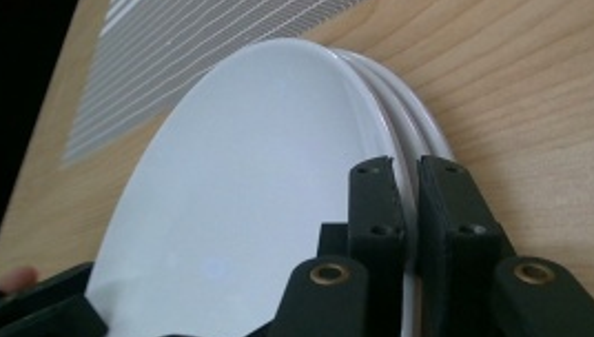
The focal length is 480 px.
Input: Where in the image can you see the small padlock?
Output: This image doesn't seem to have a small padlock in it.
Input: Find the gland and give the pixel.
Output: This photo doesn't show any gland.
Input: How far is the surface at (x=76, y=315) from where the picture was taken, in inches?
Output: about 9.0 inches
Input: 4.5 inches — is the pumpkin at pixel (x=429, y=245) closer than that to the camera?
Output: This photo doesn't show any pumpkin.
